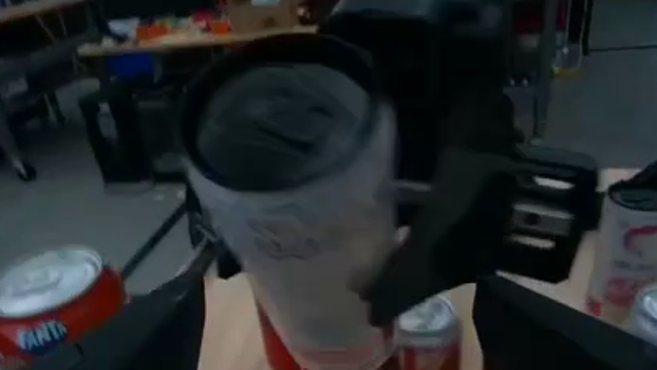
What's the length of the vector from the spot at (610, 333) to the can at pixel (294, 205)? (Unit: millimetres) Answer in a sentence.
The estimated distance from the can at pixel (294, 205) to the spot at (610, 333) is 96 millimeters.
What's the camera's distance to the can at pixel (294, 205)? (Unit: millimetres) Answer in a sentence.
The depth of the can at pixel (294, 205) is 158 millimeters.
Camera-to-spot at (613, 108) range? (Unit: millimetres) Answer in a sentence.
The range from the camera to the spot at (613, 108) is 3312 millimeters.
